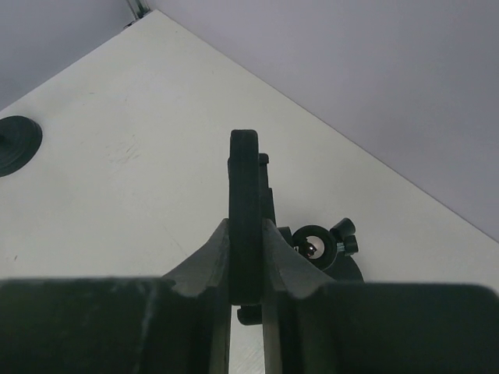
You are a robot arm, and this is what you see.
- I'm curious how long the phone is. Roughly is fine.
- 3 in
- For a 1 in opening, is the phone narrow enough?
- yes
